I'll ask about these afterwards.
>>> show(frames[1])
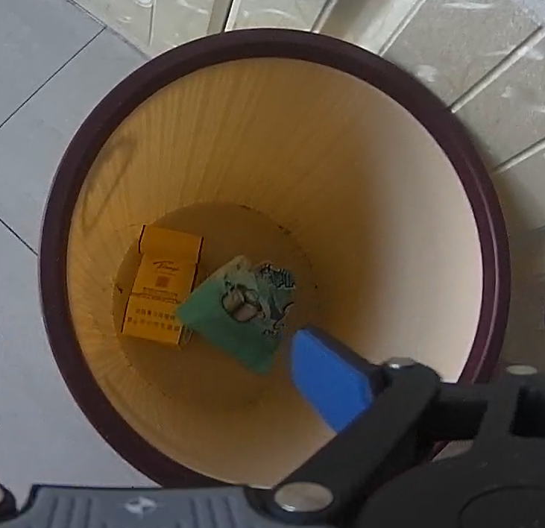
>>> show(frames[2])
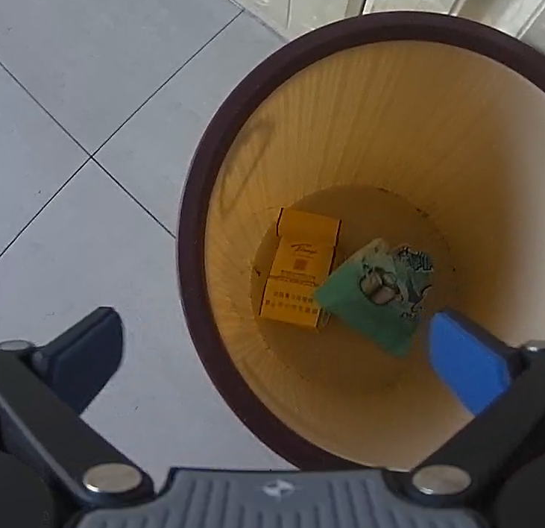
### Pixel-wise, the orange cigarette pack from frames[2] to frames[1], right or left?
left

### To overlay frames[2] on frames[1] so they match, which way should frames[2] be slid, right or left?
left

